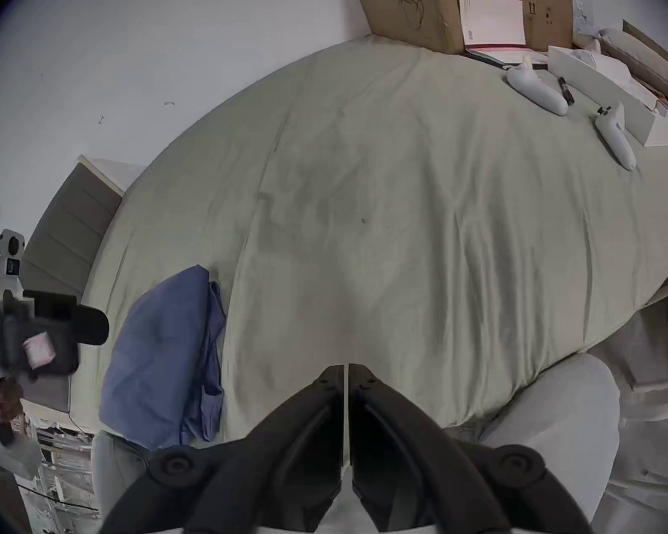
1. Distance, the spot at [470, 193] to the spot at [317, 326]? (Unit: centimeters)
About 17.9 cm
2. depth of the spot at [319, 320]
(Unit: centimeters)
About 19.0 cm
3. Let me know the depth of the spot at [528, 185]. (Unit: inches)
About 6.7 in
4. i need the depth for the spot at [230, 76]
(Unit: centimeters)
About 74.8 cm
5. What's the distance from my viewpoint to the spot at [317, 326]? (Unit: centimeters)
About 18.9 cm
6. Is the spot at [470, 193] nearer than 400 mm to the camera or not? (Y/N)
Y
